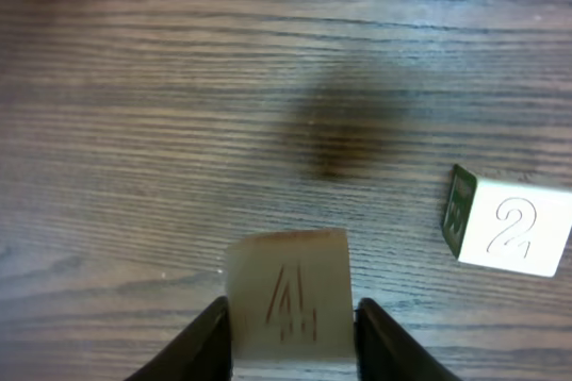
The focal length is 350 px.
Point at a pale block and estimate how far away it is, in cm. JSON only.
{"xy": [288, 283], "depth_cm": 8.7}
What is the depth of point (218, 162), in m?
0.159
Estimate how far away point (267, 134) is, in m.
0.151
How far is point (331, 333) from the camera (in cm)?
8.6
